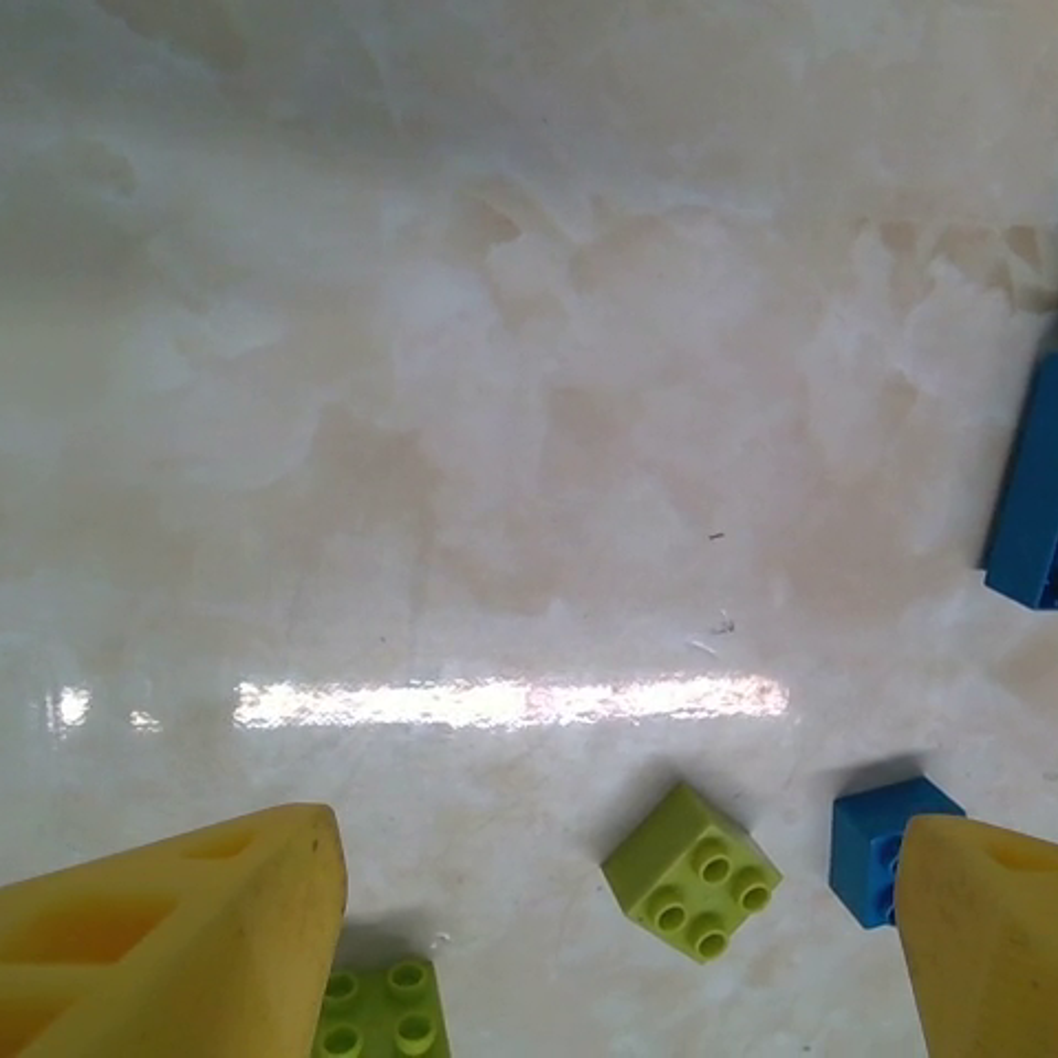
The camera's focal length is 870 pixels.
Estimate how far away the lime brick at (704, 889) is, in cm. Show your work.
True size: about 3.6 cm
Endpoints: (638, 829), (742, 924)
Size in pixels = sqrt((742 - 638)^2 + (924 - 829)^2) = 141 px
Distance = focal length * true size / size in pixels = 870 * 3.6 / 141 = 22.2 cm
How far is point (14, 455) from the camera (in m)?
0.158
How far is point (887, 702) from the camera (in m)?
0.244
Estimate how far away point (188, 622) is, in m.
0.176
